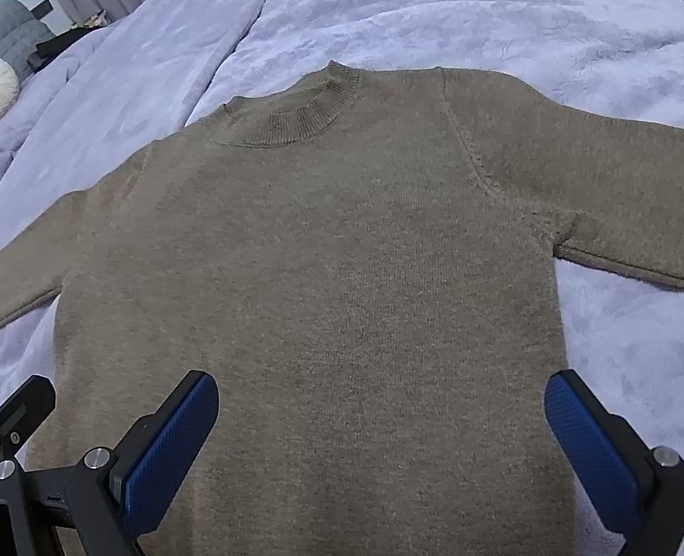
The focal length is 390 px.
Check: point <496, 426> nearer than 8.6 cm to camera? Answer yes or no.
No
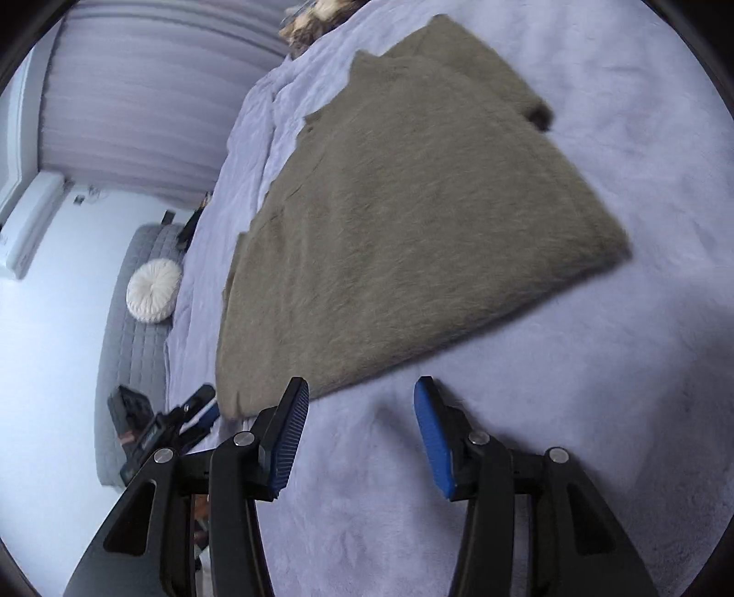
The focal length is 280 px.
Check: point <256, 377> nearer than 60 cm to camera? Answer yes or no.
Yes
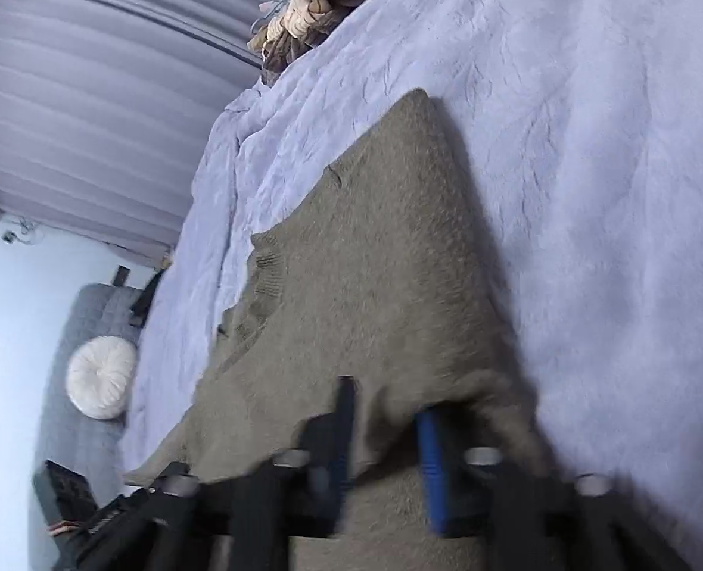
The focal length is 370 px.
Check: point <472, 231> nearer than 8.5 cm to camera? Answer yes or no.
No
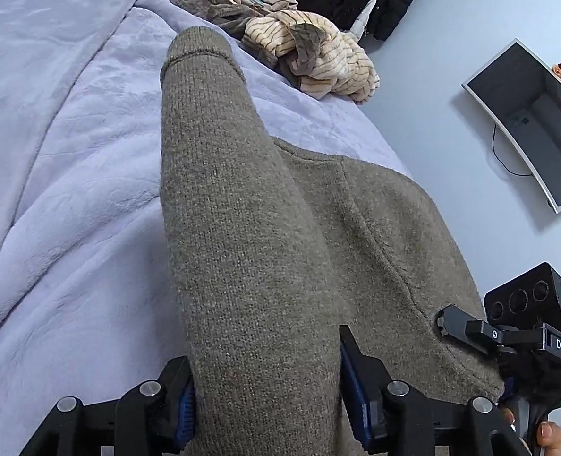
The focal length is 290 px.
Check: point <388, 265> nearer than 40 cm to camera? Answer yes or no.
Yes
